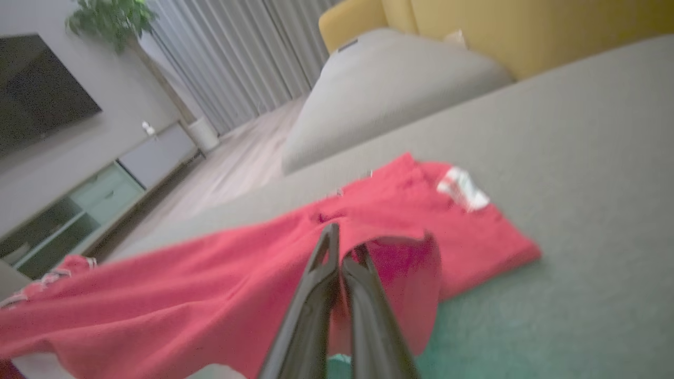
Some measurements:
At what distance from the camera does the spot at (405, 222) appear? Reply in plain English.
The spot at (405, 222) sits about 0.171 meters away.

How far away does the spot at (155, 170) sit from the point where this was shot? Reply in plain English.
I'd say 2.336 meters.

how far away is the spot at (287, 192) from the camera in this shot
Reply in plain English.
The spot at (287, 192) sits about 0.347 meters away.

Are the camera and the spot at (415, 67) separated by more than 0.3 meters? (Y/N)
Y

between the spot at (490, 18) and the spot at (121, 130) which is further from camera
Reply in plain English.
The farther one is the spot at (121, 130).

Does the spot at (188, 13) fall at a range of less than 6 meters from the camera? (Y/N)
Y

